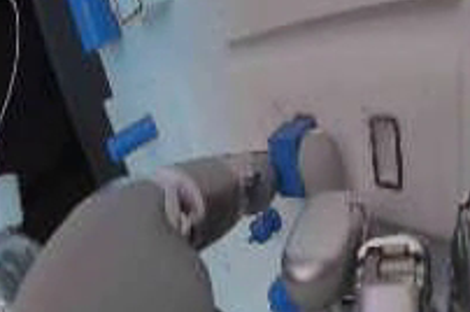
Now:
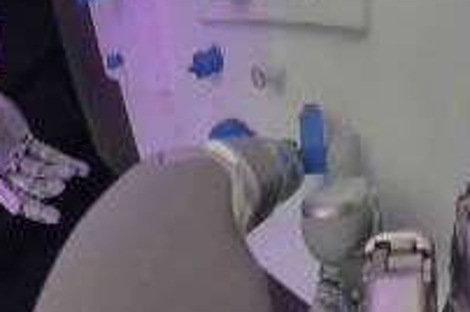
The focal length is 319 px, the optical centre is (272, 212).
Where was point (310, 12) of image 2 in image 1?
[394, 212]
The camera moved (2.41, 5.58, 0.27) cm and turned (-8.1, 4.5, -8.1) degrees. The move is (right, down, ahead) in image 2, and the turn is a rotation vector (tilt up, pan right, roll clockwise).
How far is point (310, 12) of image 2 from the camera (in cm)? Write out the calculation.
Same point in image 1: (394, 212)
Lens distortion: too large to triangulate
Depth ≈ 12.3 cm
